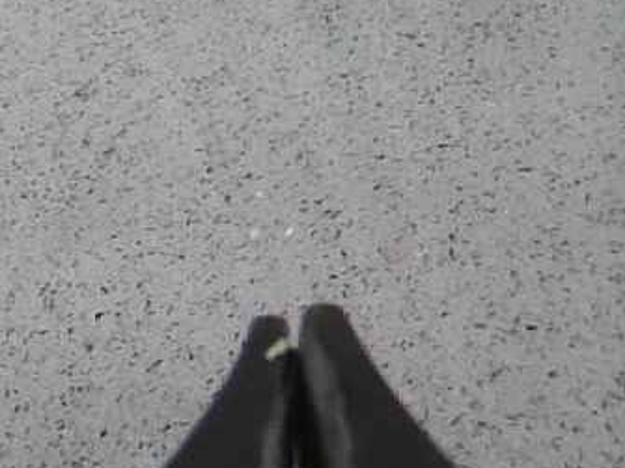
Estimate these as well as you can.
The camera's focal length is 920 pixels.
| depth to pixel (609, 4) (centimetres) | 32 |
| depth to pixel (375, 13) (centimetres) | 35 |
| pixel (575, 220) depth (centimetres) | 28 |
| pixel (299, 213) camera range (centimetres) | 30 |
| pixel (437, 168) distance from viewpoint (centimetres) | 30 |
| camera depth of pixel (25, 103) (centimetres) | 36 |
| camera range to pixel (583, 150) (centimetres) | 29 |
